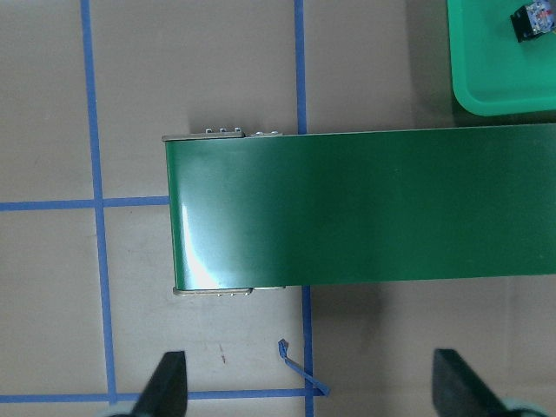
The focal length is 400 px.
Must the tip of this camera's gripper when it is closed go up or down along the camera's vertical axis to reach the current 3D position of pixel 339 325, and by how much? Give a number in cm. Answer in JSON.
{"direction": "down", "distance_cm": 8.1}

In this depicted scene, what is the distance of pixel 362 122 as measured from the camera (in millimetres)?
458

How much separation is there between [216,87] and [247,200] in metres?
0.150

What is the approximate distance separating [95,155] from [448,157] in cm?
38.6

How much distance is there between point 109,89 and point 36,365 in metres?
0.343

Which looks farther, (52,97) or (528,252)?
(52,97)

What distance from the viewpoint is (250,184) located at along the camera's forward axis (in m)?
0.394

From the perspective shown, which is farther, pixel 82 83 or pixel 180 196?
pixel 82 83

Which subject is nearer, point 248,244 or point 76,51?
point 248,244

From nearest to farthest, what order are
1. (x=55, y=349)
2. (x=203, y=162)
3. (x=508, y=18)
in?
(x=203, y=162)
(x=508, y=18)
(x=55, y=349)

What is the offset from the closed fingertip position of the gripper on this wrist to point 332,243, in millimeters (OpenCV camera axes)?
(38, -23, 236)

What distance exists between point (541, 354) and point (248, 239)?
1.249ft

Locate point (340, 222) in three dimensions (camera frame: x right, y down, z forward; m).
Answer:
(0.058, 0.014, 0.395)

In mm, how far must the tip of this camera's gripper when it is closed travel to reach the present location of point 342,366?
352

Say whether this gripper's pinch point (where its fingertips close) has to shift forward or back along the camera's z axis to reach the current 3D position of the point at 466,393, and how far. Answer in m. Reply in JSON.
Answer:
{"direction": "back", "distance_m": 0.041}

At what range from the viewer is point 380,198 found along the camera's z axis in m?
0.393

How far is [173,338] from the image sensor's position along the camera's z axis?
1.582 ft

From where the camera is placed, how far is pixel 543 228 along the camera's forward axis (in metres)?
0.393

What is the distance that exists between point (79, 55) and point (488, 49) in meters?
0.461

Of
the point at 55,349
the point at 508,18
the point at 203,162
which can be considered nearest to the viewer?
the point at 203,162

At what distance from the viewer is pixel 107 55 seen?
45.6cm

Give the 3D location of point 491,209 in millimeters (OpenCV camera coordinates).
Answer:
(205, 2, 392)

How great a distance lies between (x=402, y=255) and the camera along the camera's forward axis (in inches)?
15.62

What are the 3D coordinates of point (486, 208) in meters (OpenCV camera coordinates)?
(0.200, 0.000, 0.392)

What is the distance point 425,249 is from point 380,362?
0.554 feet

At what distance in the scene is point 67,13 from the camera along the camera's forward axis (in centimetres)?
45.3

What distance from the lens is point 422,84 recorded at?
454 millimetres
